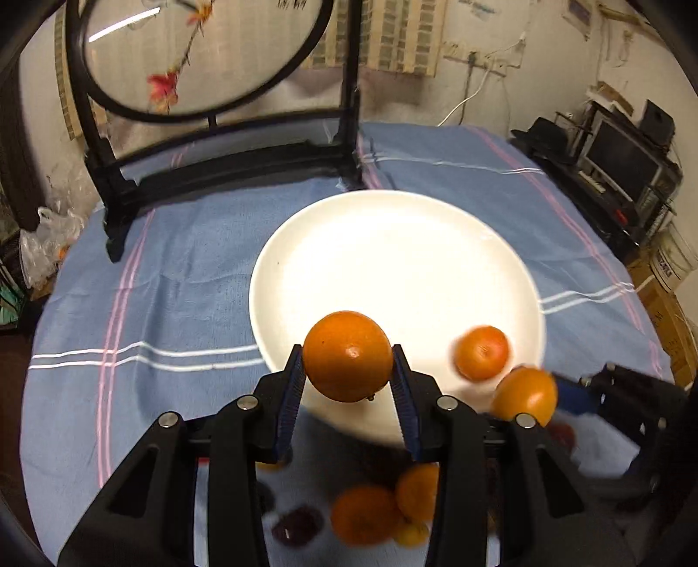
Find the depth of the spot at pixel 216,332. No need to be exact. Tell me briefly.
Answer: Its depth is about 21 cm.
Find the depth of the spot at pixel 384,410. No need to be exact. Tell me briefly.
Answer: Its depth is about 17 cm.
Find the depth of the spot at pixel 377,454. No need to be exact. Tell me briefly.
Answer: Its depth is about 16 cm.
